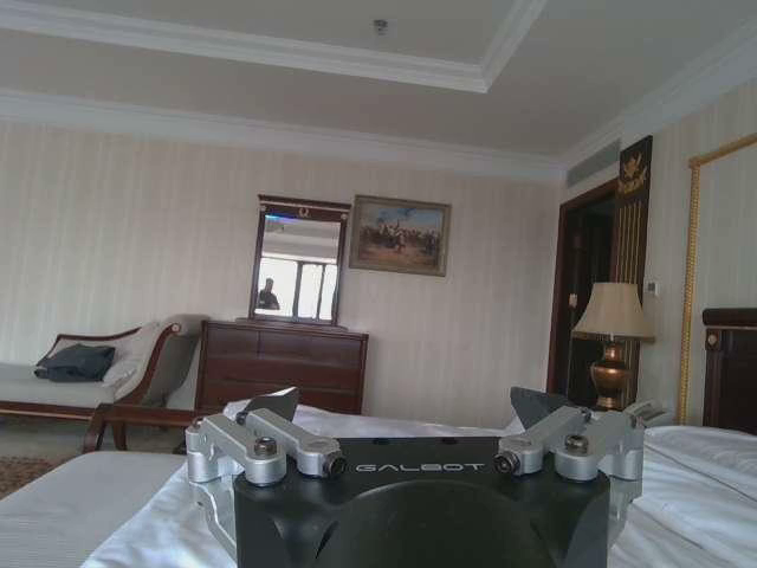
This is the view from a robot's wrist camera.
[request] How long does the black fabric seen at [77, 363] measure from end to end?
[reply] 0.49 metres
